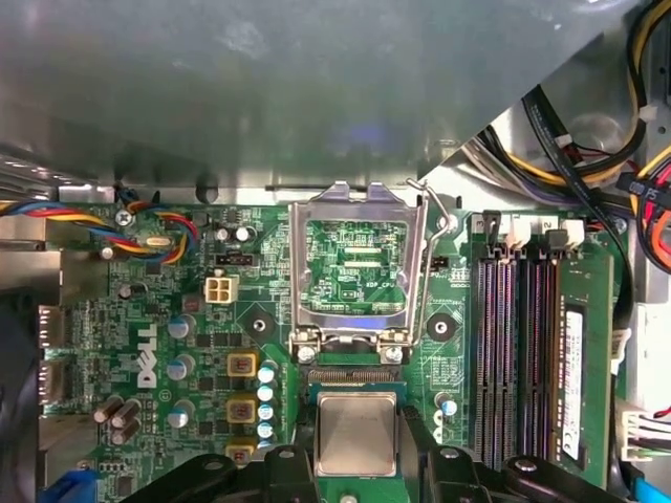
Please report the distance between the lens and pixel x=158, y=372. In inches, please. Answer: Approximately 6.8 inches
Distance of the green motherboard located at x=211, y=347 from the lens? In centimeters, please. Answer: Approximately 17.3 centimeters
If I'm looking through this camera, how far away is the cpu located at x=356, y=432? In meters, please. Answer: Approximately 0.150 meters
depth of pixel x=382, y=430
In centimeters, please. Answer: Approximately 15.0 centimeters
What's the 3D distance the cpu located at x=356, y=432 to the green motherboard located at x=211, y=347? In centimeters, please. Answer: Approximately 6.9 centimeters
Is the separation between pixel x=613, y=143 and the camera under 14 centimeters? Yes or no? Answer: No
